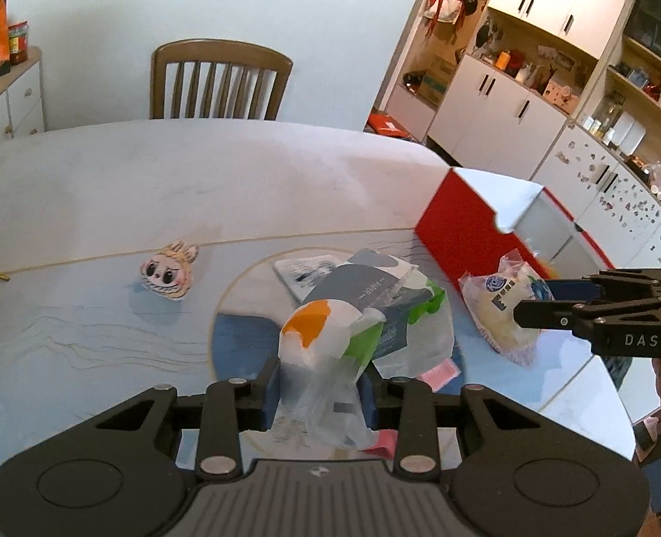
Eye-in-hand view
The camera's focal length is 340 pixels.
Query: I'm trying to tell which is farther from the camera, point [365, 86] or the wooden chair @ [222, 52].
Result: Farther: point [365, 86]
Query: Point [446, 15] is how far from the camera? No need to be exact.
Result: Estimated at 2207 millimeters.
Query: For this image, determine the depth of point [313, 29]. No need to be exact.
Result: Approximately 975 millimeters.
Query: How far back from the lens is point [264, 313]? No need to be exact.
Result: Its depth is about 294 millimeters.
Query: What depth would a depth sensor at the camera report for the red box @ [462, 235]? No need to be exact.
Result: The depth is 384 millimeters.
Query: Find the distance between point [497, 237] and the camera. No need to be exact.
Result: Close to 340 millimeters.
